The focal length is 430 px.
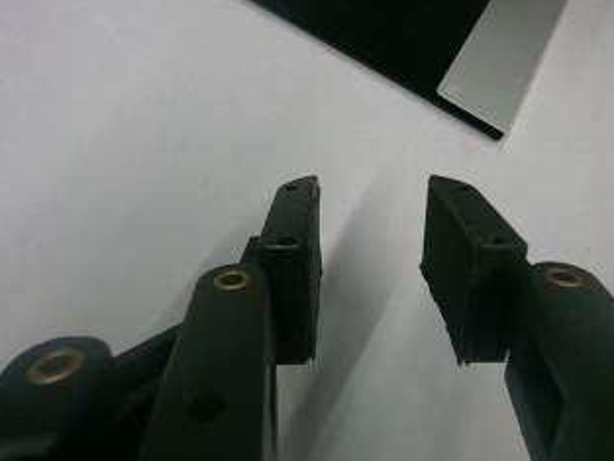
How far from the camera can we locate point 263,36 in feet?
0.517

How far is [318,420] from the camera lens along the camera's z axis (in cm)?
11.0

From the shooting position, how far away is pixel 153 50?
0.150 meters

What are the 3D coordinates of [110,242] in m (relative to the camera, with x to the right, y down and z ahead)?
(-0.054, 0.003, 0.122)

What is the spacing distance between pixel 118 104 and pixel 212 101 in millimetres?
29

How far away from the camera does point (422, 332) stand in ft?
0.397

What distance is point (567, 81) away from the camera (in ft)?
0.548

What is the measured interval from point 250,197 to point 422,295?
6.0 centimetres

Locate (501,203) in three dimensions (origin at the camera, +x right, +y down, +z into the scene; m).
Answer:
(0.067, -0.009, 0.141)

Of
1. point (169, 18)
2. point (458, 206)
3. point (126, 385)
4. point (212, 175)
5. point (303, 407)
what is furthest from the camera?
point (169, 18)

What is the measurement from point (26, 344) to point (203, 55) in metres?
0.103

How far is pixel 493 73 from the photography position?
163 millimetres

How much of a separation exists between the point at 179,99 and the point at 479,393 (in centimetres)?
12.9

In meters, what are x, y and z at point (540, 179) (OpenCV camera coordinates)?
(0.085, -0.019, 0.147)

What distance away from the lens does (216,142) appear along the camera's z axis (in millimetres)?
139

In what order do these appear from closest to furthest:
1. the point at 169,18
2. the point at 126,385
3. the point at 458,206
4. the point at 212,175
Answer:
the point at 126,385
the point at 458,206
the point at 212,175
the point at 169,18

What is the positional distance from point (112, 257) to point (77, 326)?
0.019 meters

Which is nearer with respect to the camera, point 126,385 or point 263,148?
point 126,385

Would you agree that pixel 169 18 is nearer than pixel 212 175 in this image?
No

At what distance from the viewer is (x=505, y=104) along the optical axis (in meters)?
0.158

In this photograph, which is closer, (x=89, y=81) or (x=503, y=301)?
(x=503, y=301)

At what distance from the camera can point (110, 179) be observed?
0.426 ft

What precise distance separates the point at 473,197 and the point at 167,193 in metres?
0.087
